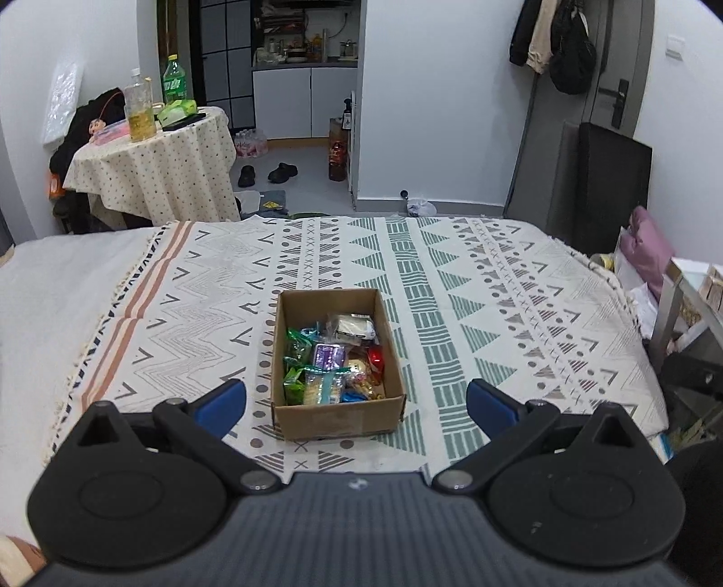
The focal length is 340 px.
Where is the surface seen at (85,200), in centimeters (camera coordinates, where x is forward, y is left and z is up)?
(103.7, 115.7, 42.8)

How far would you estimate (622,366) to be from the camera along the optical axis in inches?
19.28

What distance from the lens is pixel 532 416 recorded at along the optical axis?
8.3 cm

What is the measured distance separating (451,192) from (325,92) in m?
1.452

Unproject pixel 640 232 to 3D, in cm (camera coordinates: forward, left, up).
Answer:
(64.1, -75.1, 18.2)

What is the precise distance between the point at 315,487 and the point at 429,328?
0.546 meters

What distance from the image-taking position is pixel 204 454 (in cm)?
6.6

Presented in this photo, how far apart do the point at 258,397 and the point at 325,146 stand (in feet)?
8.532

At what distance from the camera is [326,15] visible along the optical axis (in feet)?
7.237

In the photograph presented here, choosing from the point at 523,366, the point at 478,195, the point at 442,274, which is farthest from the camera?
the point at 478,195

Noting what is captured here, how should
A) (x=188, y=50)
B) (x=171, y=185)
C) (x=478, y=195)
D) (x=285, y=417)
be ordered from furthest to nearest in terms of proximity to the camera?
(x=188, y=50)
(x=478, y=195)
(x=171, y=185)
(x=285, y=417)

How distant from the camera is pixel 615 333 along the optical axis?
0.548 m

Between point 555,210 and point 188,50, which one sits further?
point 188,50

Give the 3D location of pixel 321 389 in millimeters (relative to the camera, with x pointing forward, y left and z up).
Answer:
(415, 44, -112)

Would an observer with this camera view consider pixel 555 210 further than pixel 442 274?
Yes

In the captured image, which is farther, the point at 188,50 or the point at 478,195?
the point at 188,50

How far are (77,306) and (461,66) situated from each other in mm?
1803

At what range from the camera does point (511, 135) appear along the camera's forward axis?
1.557 m

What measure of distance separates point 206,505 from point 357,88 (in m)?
1.818

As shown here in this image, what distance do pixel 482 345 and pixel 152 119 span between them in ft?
3.400

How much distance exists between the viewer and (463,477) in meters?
0.060

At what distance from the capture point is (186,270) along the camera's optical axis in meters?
0.697

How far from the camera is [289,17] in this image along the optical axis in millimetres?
2167
